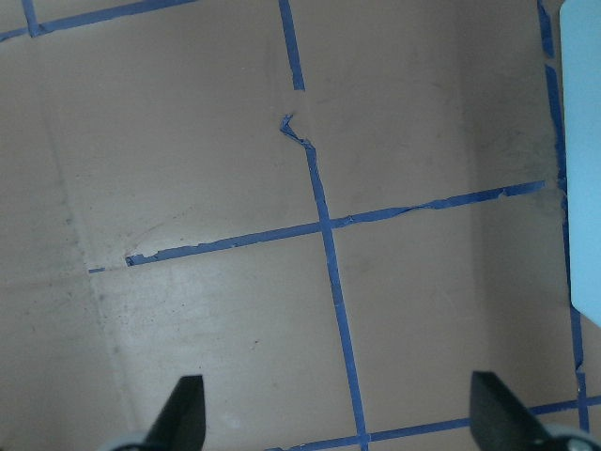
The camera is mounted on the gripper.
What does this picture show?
It shows a brownish-grey surface marked with a grid of blue tape lines, with part of a pale blue object at the right edge and dark gripper fingers at the bottom.
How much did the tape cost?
I can't tell from the photo.
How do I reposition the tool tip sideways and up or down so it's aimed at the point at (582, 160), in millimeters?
Right: 246 millimeters; up: 96 millimeters.
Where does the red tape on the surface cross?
The tape on the surface is blue, not red.
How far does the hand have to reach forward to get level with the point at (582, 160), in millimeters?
Roughly 248 millimeters.
